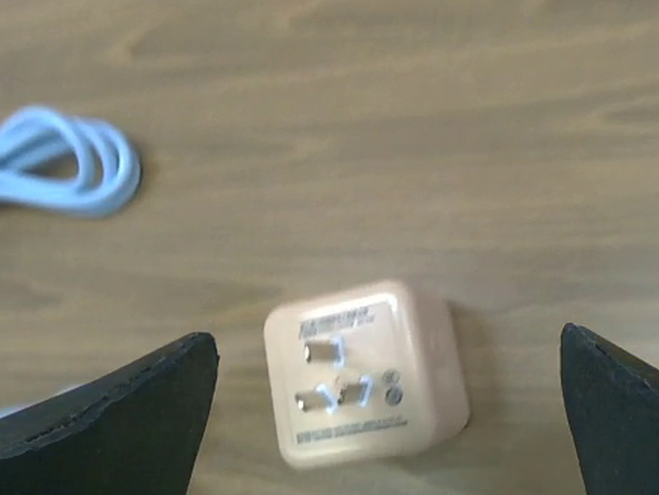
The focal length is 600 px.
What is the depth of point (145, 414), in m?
0.111
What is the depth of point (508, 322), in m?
0.245
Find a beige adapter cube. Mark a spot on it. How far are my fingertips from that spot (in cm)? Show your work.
Where the fingertips would meet: at (386, 344), depth ≈ 14.9 cm
Beige adapter cube: at (362, 359), depth ≈ 19.8 cm
Forward = object depth − fingertip depth = 19.8 − 14.9 = 4.9 cm
Right of the fingertips ≈ -1.0 cm
Down from the fingertips ≈ 1.2 cm
Total distance = √(forward² + right² + down²) = √(4.9² + (-1.0)² + 1.2²) = 5.1 cm
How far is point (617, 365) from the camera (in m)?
0.113
